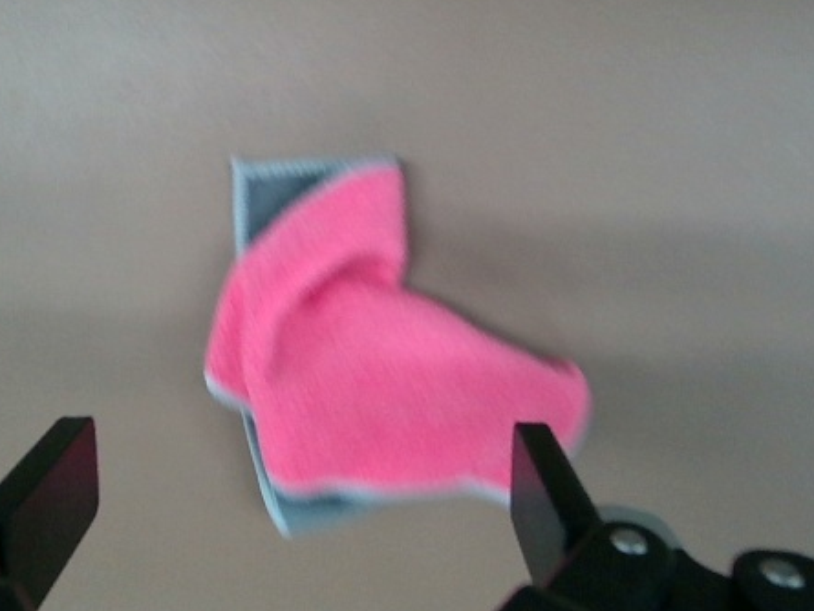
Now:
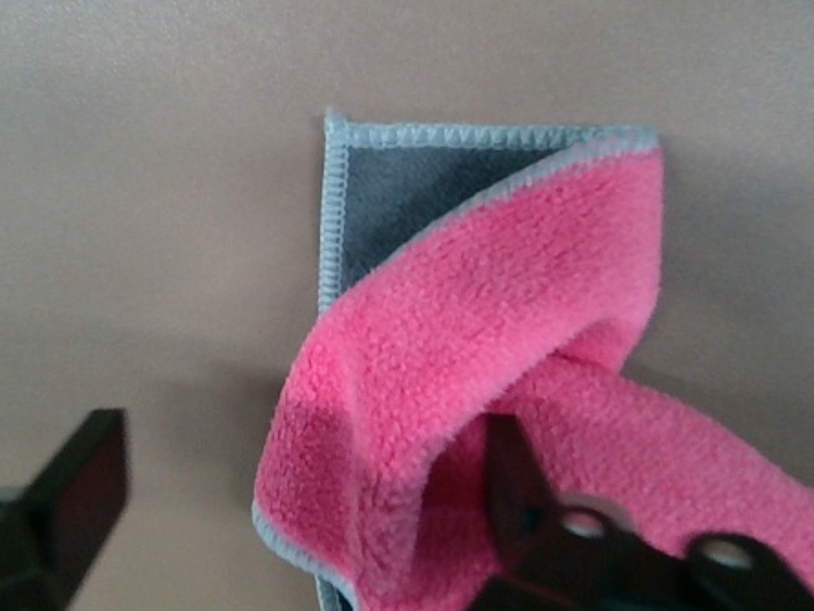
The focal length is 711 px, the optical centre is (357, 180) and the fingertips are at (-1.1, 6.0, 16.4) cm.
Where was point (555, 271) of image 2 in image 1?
[337, 229]
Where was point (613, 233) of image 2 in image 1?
[368, 209]
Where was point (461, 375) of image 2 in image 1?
[291, 279]
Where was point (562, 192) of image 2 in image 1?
[342, 191]
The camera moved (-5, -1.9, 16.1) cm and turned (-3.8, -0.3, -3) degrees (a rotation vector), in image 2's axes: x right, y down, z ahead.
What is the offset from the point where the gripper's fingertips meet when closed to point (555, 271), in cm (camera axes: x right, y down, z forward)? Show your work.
Same point in image 1: (337, 229)
Lens distortion: small
Without the rotation = (337, 229) rotated by (3.8, 0.3, 3) degrees = (339, 181)
Disparity in x = 339 − 555 = -216 px
Pixels from centre = 339 − 357 = -18 px
Depth = (focal length × move right − pixels from centre × move ahead) / disparity = (711 × (-5) − (-18) × 16.1) / (-216) = (-3555 − (-289.8)) / (-216) = -3265.2 / (-216) = 15.1 cm
Right of the camera = (x − centre x) × depth / focal length = (555 − 357) × 15.1 / 711 = 4.2 cm
Down from the camera = (y − centre y) × depth / focal length = (271 − 180) × 15.1 / 711 = 1.9 cm
From the fingertips = (right, down, depth) − fingertips = (4.2, 1.9, 15.1) − (-1.1, 6.0, 16.4) = (5.3, -4.1, -1.3) cm
Is that point where the fingertips would close? no
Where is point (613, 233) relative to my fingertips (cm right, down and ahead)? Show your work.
Same point in image 1: (368, 209)
Lens distortion: small
Without the rotation = (368, 209) rotated by (3.8, 0.3, 3) degrees = (371, 162)
Disparity in x = 371 − 613 = -242 px
Pixels from centre = 371 − 357 = 14 px
Depth = (focal length × move right − pixels from centre × move ahead) / disparity = (711 × (-5) − 14 × 16.1) / (-242) = (-3555 − 225.4) / (-242) = -3780.4 / (-242) = 15.6 cm
Right of the camera = (x − centre x) × depth / focal length = (613 − 357) × 15.6 / 711 = 5.6 cm
Down from the camera = (y − centre y) × depth / focal length = (233 − 180) × 15.6 / 711 = 1.2 cm
From the fingertips = (right, down, depth) − fingertips = (5.6, 1.2, 15.6) − (-1.1, 6.0, 16.4) = (6.7, -4.8, -0.8) cm
Is that point where the fingertips would close? no
